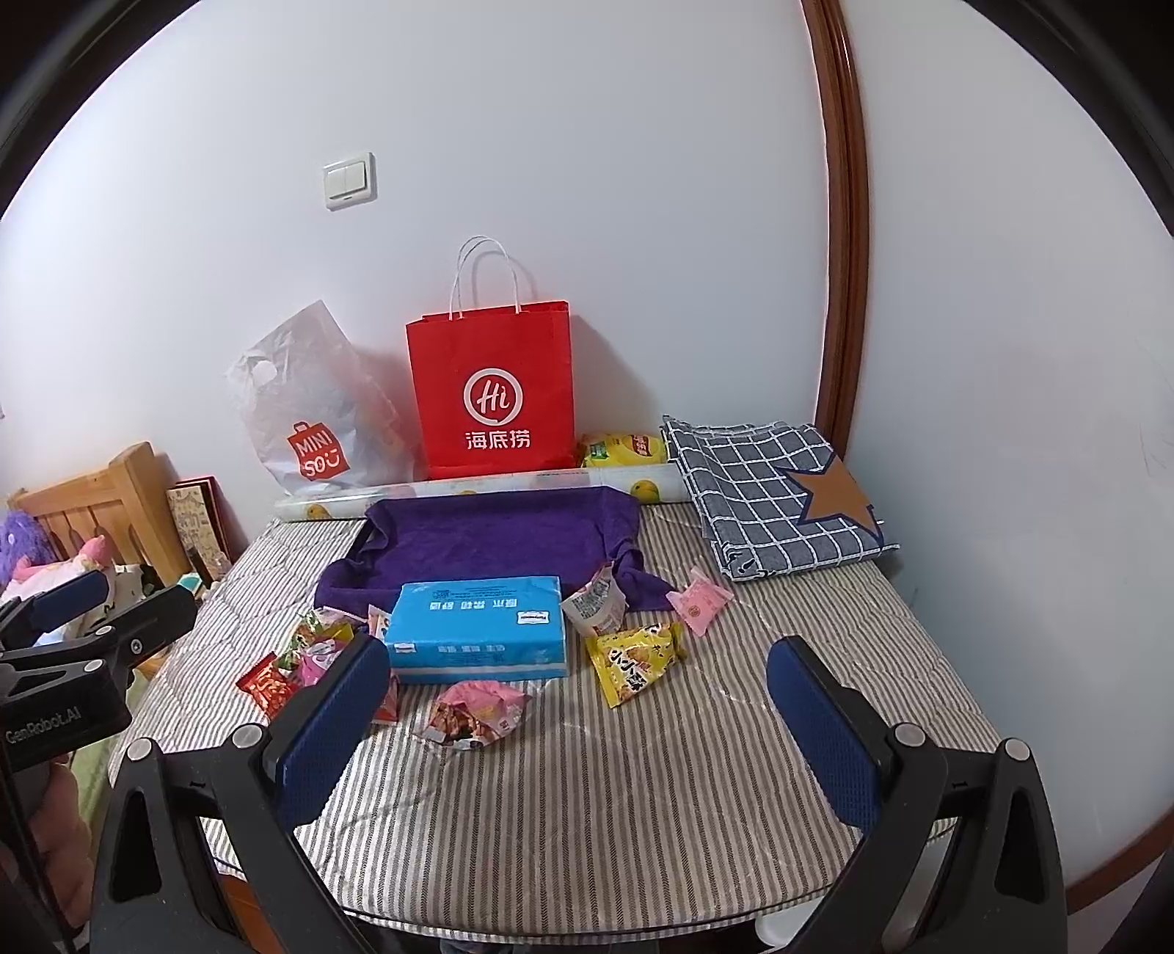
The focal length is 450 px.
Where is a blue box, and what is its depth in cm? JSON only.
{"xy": [450, 630], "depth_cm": 35.7}
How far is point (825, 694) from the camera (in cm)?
7.8
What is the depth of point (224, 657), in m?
0.37
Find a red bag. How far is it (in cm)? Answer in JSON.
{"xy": [491, 372], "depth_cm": 59.3}
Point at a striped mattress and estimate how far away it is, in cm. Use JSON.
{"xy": [666, 813], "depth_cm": 26.6}
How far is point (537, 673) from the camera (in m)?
0.37
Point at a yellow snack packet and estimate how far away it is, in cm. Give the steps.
Pixel: (629, 660)
Edge pixels: (596, 674), (679, 641)
Size in the image = sqrt((679 - 596)**2 + (674 - 641)**2) = 89 px
True size ~ 7.6 cm
Distance = focal length * true size / size in the image = 450 * 7.6 / 89 = 38.4 cm
